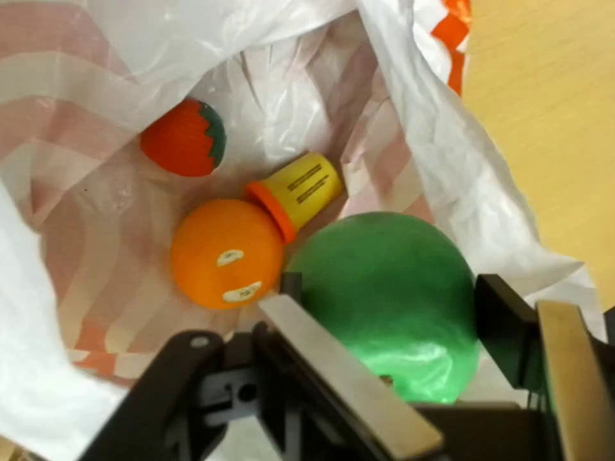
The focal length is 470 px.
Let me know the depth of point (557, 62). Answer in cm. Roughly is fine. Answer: Roughly 42 centimeters
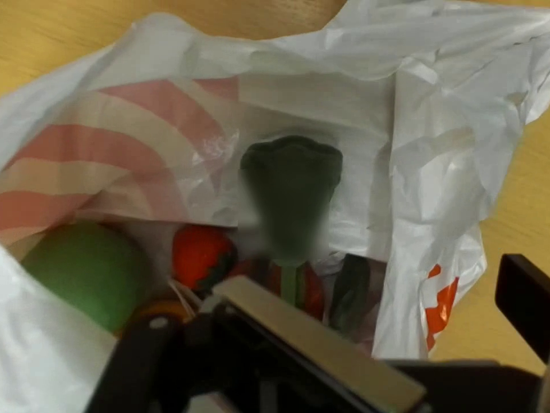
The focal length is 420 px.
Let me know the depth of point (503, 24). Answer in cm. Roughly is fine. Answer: Roughly 25 centimeters
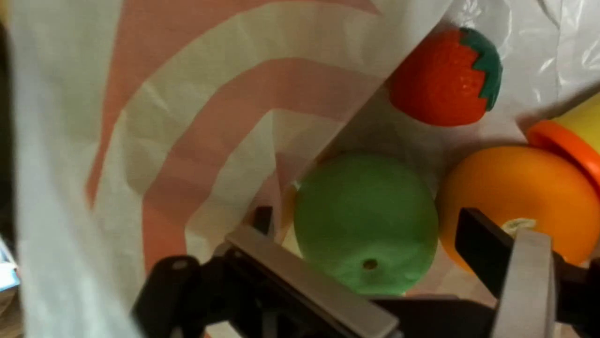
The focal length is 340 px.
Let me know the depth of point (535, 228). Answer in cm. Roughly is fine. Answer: Roughly 16 centimeters
